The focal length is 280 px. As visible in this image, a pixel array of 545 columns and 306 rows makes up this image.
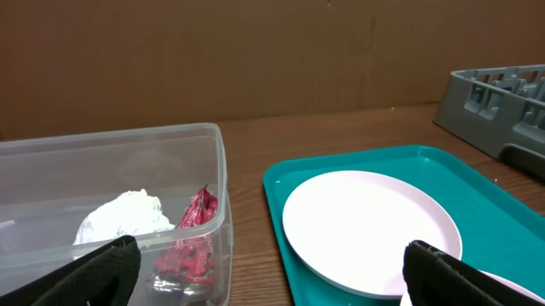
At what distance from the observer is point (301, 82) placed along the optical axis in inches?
23.32

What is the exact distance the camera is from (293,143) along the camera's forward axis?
0.51 m

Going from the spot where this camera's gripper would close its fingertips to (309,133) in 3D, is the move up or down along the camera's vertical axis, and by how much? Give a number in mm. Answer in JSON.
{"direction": "up", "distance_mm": 75}

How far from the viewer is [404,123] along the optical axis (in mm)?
576

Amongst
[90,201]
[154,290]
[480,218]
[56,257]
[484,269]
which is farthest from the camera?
[90,201]

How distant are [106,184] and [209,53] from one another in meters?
0.31

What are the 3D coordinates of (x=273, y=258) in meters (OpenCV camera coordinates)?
(0.000, 0.111, 0.292)

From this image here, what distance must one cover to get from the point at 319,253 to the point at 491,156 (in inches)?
14.72

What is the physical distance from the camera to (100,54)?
51.0 centimetres

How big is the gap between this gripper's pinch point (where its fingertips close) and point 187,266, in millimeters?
140

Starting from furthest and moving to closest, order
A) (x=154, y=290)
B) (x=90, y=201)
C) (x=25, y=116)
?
(x=25, y=116) > (x=90, y=201) > (x=154, y=290)

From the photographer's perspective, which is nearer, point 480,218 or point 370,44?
point 480,218

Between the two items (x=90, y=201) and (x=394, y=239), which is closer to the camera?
(x=394, y=239)

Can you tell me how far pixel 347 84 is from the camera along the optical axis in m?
0.61

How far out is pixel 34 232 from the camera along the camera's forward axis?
0.33m

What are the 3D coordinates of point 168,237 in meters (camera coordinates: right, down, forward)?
(-0.070, 0.056, 0.184)

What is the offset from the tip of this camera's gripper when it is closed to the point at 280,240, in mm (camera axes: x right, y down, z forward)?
(9, 60, 201)

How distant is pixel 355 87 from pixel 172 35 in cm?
39.3

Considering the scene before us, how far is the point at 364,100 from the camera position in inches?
25.11

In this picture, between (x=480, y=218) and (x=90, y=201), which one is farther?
(x=90, y=201)

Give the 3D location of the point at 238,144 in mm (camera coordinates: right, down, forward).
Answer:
(-64, -19, 517)

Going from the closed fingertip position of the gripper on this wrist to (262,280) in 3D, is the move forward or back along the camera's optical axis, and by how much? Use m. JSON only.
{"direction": "forward", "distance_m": 0.175}

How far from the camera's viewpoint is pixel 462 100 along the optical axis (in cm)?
50.8

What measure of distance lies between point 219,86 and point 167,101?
0.11 meters

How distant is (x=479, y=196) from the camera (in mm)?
365

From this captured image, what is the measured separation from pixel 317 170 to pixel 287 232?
0.15m

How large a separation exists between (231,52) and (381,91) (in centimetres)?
34.9
